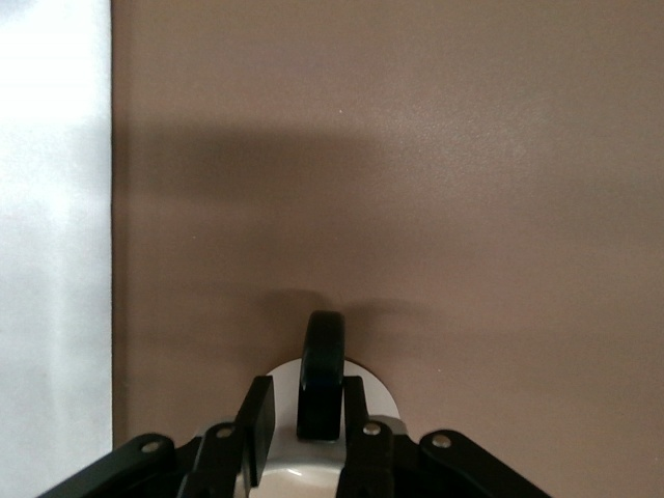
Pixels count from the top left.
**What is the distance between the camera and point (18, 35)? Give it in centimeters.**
18.8 centimeters.

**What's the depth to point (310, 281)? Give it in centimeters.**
21.4 centimeters.

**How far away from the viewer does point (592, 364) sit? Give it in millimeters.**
218 millimeters.

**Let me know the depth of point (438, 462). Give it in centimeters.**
10.2 centimeters.

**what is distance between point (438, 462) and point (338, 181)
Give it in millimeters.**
135 millimeters.

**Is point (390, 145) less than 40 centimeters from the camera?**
Yes.

